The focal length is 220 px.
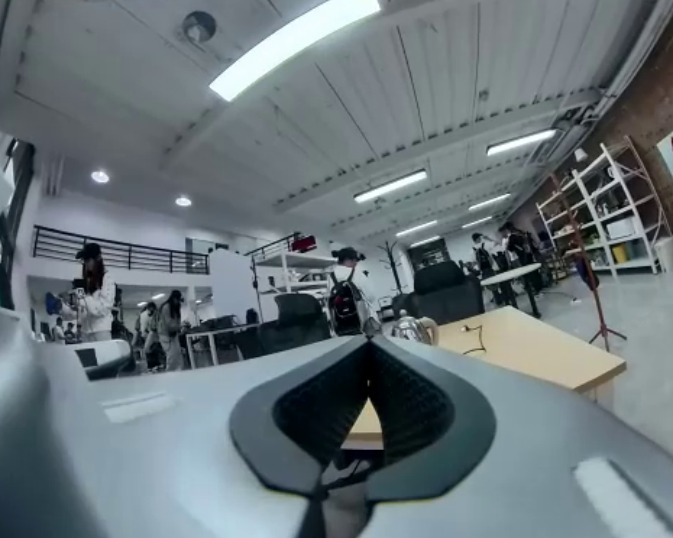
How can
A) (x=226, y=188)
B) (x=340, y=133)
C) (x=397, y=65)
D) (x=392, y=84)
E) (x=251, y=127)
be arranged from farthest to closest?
(x=226, y=188), (x=340, y=133), (x=251, y=127), (x=392, y=84), (x=397, y=65)

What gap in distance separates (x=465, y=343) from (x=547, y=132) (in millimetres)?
2591

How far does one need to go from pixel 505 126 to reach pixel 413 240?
2520mm

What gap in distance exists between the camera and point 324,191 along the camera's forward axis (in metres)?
2.422

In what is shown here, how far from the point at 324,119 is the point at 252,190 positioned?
121.6cm

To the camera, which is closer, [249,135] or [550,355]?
[550,355]

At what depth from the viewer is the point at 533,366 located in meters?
0.317

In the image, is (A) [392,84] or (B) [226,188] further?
(B) [226,188]

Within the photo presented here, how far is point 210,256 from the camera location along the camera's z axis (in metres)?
6.266

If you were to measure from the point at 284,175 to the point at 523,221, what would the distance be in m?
4.023

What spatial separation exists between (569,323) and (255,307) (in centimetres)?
577.2

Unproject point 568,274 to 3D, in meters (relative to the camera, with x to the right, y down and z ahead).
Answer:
(4.004, 0.259, 2.596)

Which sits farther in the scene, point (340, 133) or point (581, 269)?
point (340, 133)

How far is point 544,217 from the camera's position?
271.8 centimetres

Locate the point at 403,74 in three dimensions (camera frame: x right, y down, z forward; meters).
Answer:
(0.409, -1.335, 1.106)

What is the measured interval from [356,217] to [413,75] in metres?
2.603

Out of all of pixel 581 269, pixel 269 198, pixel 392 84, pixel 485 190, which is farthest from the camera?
pixel 485 190

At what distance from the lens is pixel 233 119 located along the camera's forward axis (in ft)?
4.400

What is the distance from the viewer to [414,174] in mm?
2076

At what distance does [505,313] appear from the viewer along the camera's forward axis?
0.725 metres

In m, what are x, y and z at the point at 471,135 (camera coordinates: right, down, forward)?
(1.309, -1.319, 1.655)

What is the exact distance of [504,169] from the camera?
2.565 m

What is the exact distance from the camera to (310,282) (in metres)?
2.406
